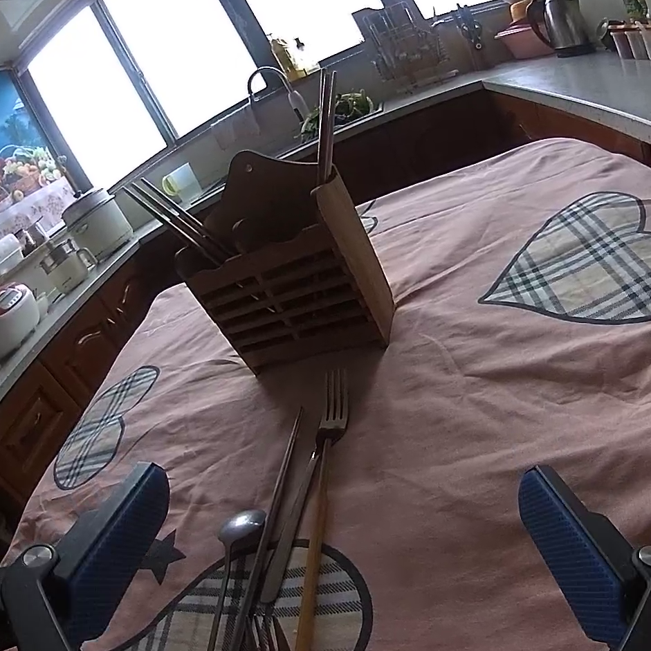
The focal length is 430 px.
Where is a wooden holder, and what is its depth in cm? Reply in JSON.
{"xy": [299, 297], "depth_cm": 33.7}
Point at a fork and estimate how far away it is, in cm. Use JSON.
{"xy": [268, 650], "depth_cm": 17.9}
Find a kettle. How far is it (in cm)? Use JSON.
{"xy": [557, 19], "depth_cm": 94.6}
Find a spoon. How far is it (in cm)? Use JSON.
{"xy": [241, 528], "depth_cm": 24.9}
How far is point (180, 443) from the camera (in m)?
0.364
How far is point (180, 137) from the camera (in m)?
1.988
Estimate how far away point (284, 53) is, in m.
1.571
